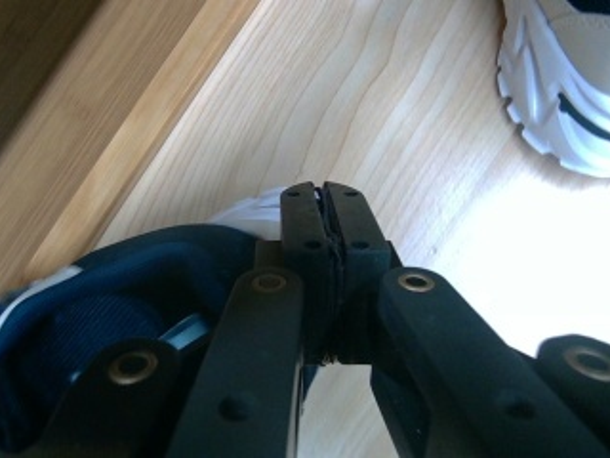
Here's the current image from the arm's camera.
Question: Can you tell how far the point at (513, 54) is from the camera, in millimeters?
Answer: 185 millimeters.

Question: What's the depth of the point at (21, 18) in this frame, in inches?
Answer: It's roughly 9 inches from the lens.

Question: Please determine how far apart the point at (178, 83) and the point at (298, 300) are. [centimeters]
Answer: Straight line: 18 centimeters.

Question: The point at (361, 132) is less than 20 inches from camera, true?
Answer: yes

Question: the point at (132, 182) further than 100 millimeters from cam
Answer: yes

